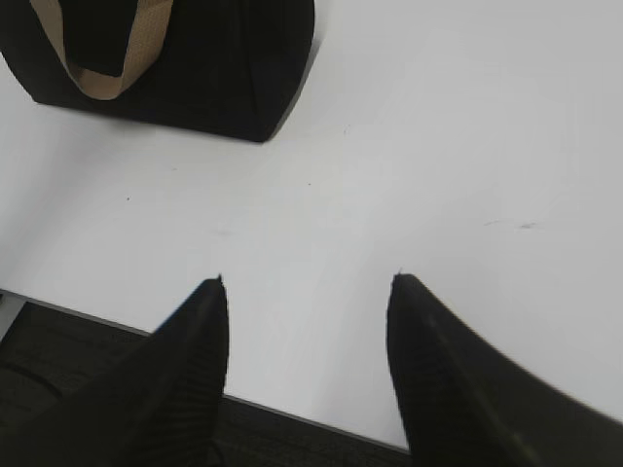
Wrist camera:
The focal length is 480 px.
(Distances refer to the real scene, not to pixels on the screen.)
Q: Measure the spot at pixel column 0, row 246 to the spot at pixel column 430, row 276, straight line.
A: Roughly 13.1 in.
Q: How far does the camera sit from the spot at pixel column 423, row 250?
A: Roughly 14.1 in.
Q: Depth reading at the spot at pixel column 577, row 166?
A: Roughly 15.4 in.
Q: What's the depth of the spot at pixel column 508, row 258 in this frame?
A: Roughly 13.9 in.
